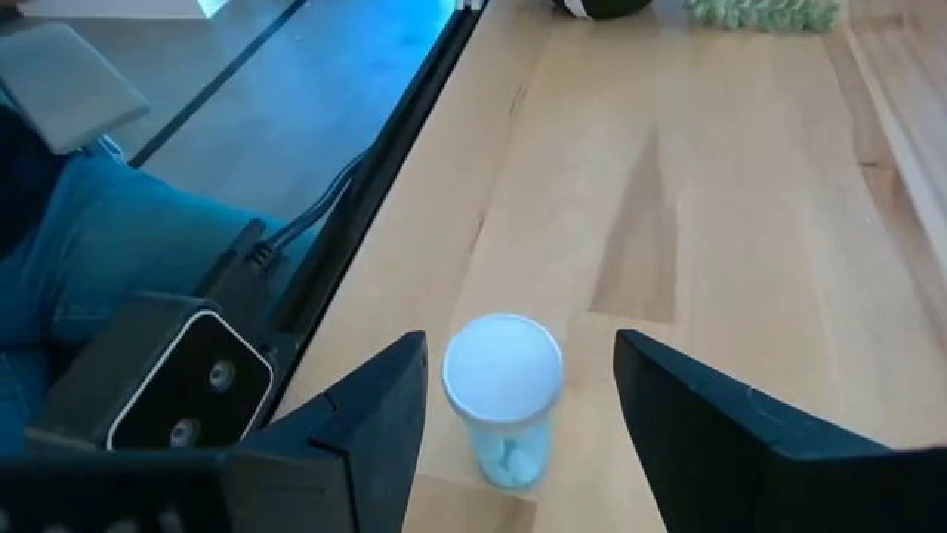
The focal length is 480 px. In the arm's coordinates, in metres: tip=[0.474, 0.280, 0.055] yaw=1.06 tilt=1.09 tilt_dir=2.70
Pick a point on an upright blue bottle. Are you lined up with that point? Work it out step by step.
Upright blue bottle: at (503, 399)
Spot straight below the gripper: (529, 347)
Error right in the image ≈ -0.006 m
Error up in the image ≈ -0.015 m
Image right, in the arm's axes = (cos(yaw), sin(yaw)) = (cos(1.06), sin(1.06)) = (0.489, 0.872)
Image up, in the arm's axes = (-sin(yaw), cos(yaw)) = (-0.872, 0.489)
Move = error right × image right + error up × image up = -0.006 × (0.489, 0.872) + (-0.015) × (-0.872, 0.489) = (0.010, -0.013) m
Target = tip + move = (0.474, 0.280) + (0.010, -0.013) = (0.484, 0.267) m
Distance to move = √(0.010² + (-0.013)²) = 0.016 m
Lined up (within 0.02 m)? 0.016 < 0.02, so yes
